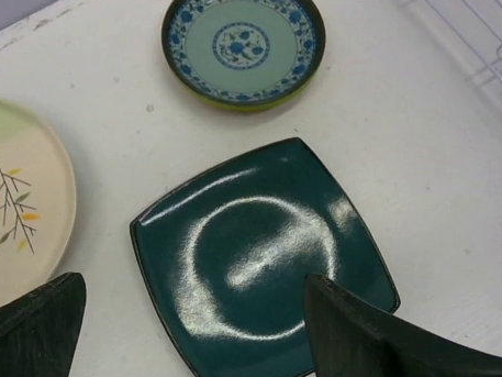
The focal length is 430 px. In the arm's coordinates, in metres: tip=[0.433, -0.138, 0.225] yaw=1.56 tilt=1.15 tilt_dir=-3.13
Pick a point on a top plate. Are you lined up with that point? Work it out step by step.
Top plate: pixel (243, 32)
Spot straight below the gripper: (213, 321)
Error right in the image: about 0.030 m
Error up in the image: about 0.268 m
Image right, in the arm's axes = (cos(yaw), sin(yaw)) = (cos(1.56), sin(1.56)) = (0.011, 1.000)
Image up, in the arm's axes = (-sin(yaw), cos(yaw)) = (-1.000, 0.011)
Move = error right * image right + error up * image up = 0.030 * (0.011, 1.000) + 0.268 * (-1.000, 0.011) = (-0.268, 0.033) m
Target = tip + move = (0.433, -0.138) + (-0.268, 0.033) = (0.165, -0.105) m
Length of the move = sqrt((-0.268)^2 + 0.033^2) = 0.270 m
Lined up (within 0.02 m)? 0.270 >= 0.02, so no
